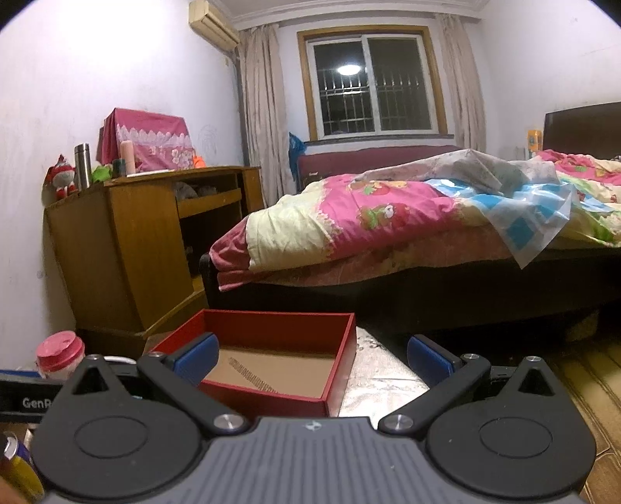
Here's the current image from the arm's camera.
Prompt: How far into the scene is the point at 104,114, counting from the camera (m)? Tell me briefly.
Response: Depth: 1.04 metres.

Prompt: Work out how far the point at 476,250 is from the camera's viewpoint. I need it in m. Tell me briefly.
Response: 0.54 metres or so.

Prompt: Tell me if the point at 391,290 is nearer to the camera than 0.25 metres.
Response: no

